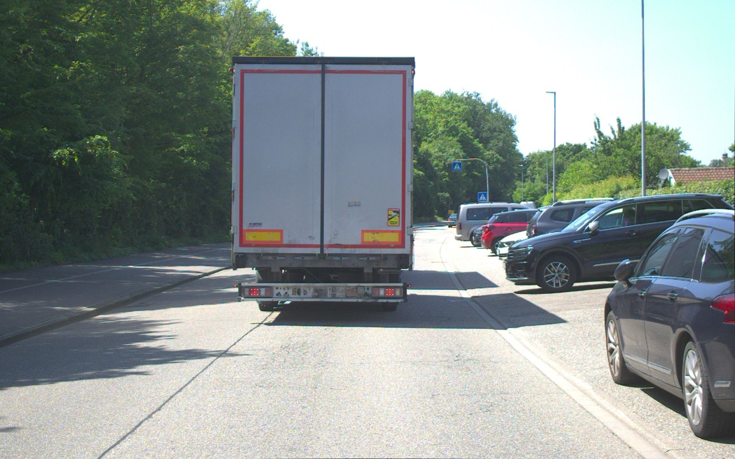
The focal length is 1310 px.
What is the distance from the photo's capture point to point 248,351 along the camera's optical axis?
1480 centimetres

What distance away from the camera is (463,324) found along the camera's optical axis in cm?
1863

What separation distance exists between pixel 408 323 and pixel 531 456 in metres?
10.2

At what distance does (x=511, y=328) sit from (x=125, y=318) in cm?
670

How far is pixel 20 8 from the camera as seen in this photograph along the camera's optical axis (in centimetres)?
2495

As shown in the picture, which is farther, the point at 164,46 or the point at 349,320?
the point at 164,46

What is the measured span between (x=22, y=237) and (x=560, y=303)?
17.1 meters

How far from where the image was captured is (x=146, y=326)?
62.9 feet

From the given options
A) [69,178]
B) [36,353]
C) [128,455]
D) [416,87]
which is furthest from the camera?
[69,178]

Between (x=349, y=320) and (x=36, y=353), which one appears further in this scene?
(x=349, y=320)

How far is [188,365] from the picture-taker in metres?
13.5

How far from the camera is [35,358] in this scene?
15382 millimetres

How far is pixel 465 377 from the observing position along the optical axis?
12432mm

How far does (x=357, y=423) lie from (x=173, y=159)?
4273 cm

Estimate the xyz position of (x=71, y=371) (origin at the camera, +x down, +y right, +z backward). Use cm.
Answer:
(151, -305, -1360)

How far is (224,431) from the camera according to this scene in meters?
9.24

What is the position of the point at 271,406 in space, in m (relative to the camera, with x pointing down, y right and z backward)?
(1.43, -0.74, -10.38)

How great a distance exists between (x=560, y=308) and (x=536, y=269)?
392 centimetres

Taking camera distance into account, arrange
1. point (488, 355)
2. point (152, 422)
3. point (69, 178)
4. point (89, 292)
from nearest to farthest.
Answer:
point (152, 422), point (488, 355), point (89, 292), point (69, 178)

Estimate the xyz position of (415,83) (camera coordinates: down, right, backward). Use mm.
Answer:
(-1927, 694, -17970)

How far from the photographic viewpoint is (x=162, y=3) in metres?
49.8

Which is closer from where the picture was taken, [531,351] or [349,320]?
[531,351]

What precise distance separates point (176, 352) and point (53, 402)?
3.90m
